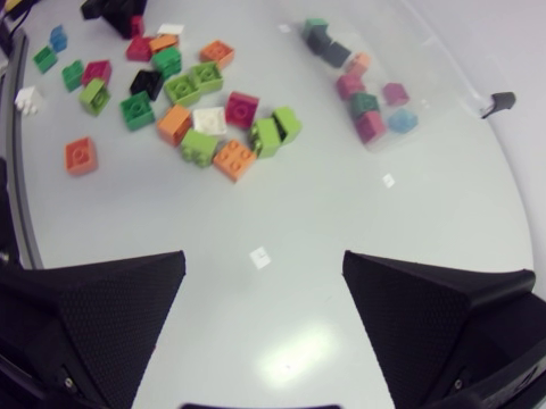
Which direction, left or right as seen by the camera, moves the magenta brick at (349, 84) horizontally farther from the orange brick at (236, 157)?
right
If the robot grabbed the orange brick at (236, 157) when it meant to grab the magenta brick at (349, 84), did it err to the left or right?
left
